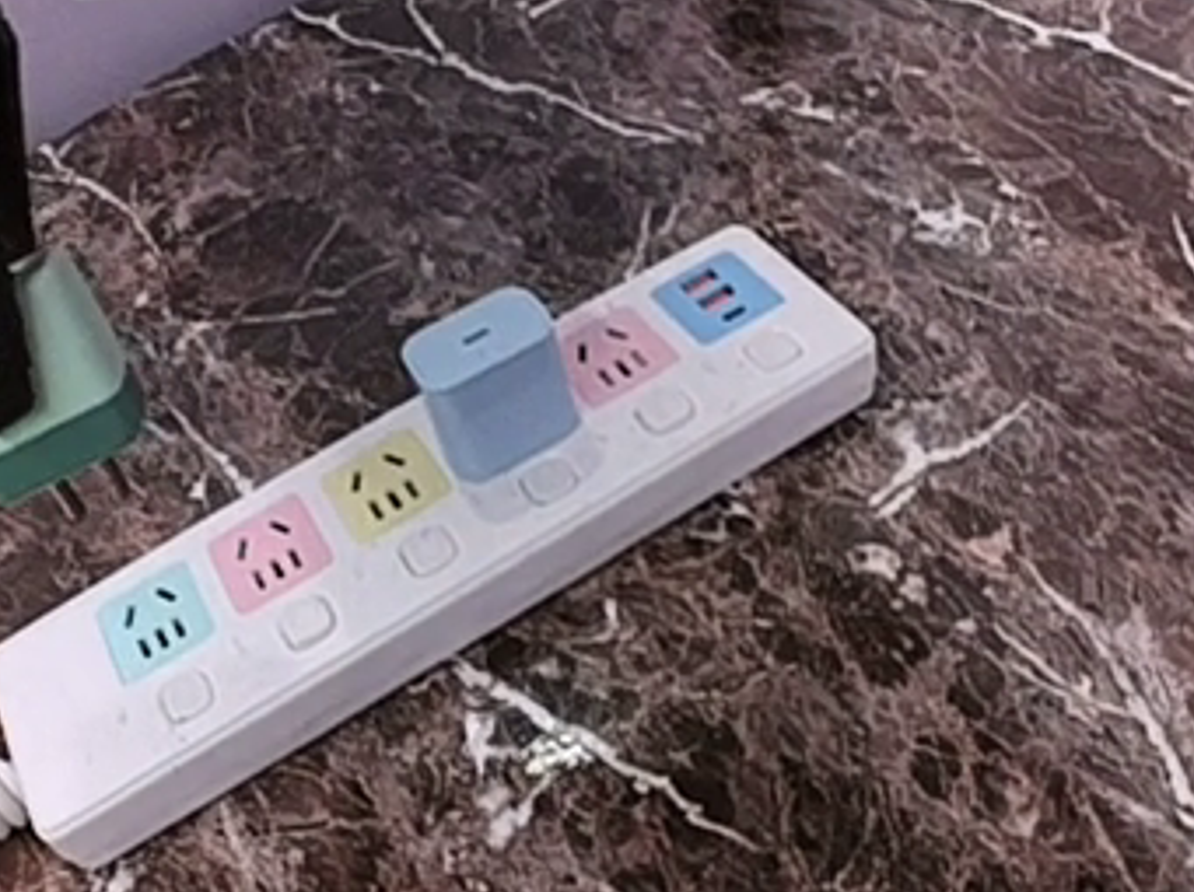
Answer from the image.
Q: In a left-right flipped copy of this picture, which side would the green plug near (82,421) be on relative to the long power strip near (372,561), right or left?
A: Right.
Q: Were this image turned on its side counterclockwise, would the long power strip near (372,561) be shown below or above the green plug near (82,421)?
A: Above.
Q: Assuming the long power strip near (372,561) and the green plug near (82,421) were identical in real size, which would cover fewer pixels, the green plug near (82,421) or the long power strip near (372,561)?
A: The long power strip.
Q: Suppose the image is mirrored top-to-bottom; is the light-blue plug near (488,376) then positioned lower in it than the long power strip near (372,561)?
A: Yes.
